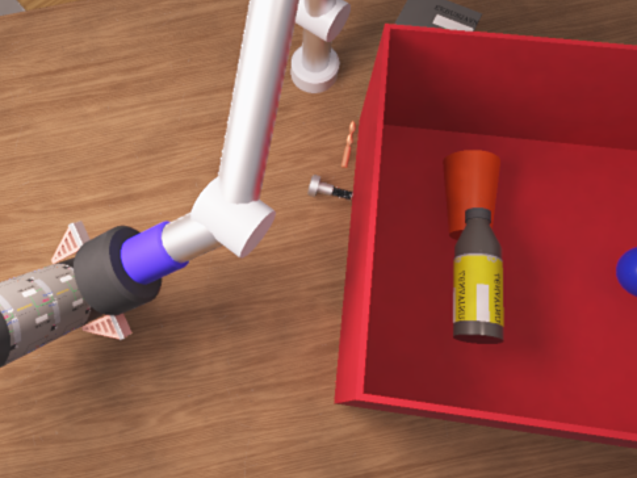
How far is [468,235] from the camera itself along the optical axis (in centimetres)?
69.6

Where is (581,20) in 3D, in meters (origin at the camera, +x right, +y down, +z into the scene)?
(0.402, -0.340, 0.916)

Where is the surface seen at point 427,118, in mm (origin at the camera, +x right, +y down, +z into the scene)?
(151, -170, 814)

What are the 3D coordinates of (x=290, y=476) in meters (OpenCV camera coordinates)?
(-0.035, 0.283, 0.699)

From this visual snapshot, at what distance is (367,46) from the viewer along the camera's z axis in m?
0.881

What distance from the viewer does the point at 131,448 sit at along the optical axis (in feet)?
2.276

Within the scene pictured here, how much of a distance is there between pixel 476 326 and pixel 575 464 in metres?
0.226

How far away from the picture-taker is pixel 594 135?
82.2 cm

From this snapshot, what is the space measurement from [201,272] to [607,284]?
530mm

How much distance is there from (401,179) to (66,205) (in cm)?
47.7

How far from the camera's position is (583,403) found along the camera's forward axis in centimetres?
74.5

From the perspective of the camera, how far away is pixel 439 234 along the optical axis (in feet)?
2.614

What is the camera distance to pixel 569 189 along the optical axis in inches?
32.58

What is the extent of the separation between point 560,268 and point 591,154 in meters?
0.179

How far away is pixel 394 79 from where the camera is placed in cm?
72.7

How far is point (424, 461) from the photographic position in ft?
2.348
